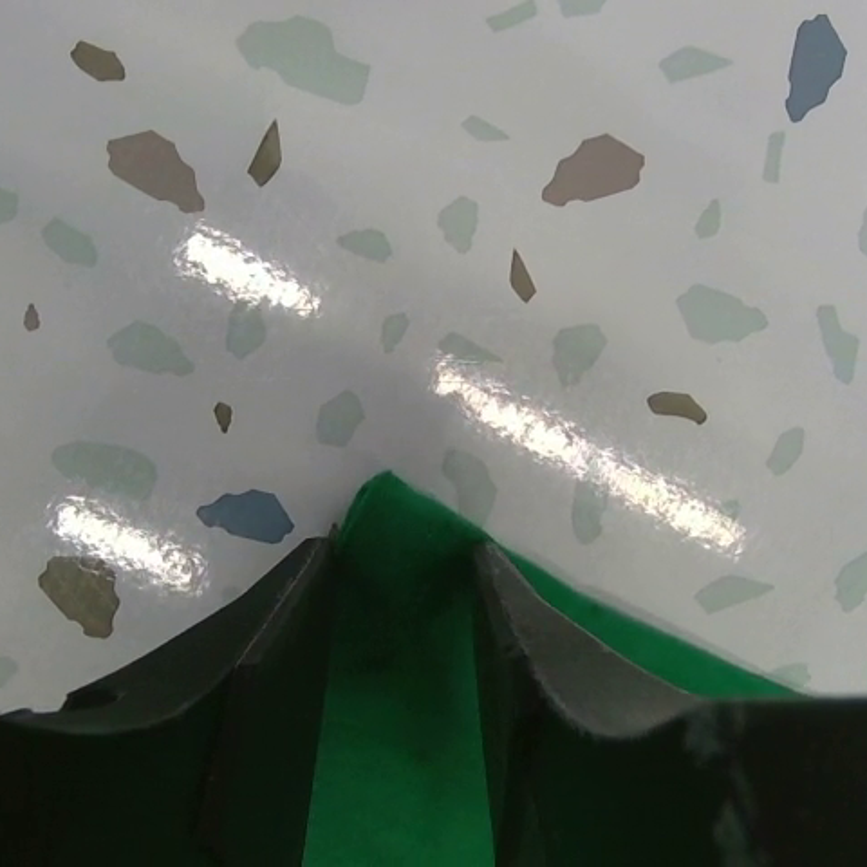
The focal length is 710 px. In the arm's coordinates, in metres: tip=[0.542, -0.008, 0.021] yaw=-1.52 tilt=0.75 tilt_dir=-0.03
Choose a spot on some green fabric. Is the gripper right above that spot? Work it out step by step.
Green fabric: at (398, 793)
Spot straight below the gripper: (400, 549)
Offset right in the picture ≈ -0.001 m
Offset up in the picture ≈ -0.058 m
Picture right, in the arm's axes = (cos(yaw), sin(yaw)) = (cos(-1.52), sin(-1.52)) = (0.051, -0.999)
Picture up, in the arm's axes = (-sin(yaw), cos(yaw)) = (0.999, 0.051)
Move = offset right × picture right + offset up × picture up = -0.001 × (0.051, -0.999) + (-0.058) × (0.999, 0.051) = (-0.058, -0.002) m
Goal = tip + move = (0.542, -0.008) + (-0.058, -0.002) = (0.484, -0.010) m
Distance to move = √((-0.058)² + (-0.002)²) = 0.058 m
Lined up (within 0.02 m)? 0.058 ≥ 0.02, so no
